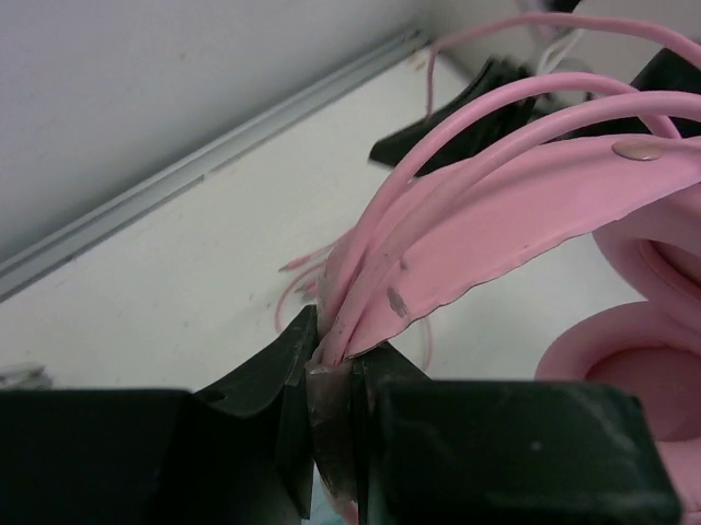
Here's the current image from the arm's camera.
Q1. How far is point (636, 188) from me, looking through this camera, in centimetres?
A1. 9.7 centimetres

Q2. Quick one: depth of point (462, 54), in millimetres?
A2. 833 millimetres

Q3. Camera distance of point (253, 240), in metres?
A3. 0.604 metres

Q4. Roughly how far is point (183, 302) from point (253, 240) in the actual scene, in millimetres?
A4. 126 millimetres

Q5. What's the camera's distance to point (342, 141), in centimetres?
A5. 68.9 centimetres

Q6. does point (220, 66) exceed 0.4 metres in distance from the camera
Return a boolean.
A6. True

